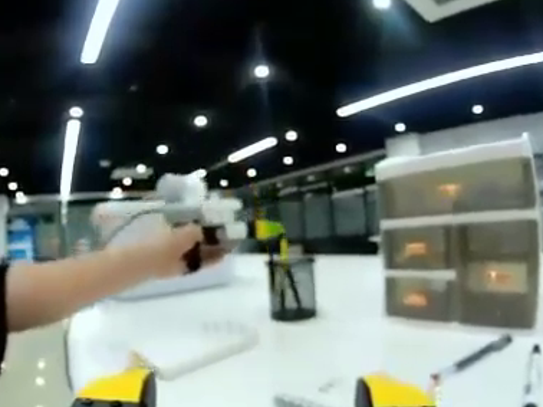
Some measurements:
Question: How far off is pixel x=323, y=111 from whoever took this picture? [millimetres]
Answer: It's roughly 4468 mm from the lens.

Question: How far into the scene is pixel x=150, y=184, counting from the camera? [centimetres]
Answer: Its depth is about 541.2 cm.

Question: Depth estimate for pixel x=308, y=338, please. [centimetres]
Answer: 37.2 cm or so.

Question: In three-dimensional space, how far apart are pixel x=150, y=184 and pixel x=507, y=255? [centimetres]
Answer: Roughly 575.1 cm in a straight line.

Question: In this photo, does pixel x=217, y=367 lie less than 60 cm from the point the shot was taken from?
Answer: Yes

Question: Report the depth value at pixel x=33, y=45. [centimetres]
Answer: The depth is 194.1 cm.

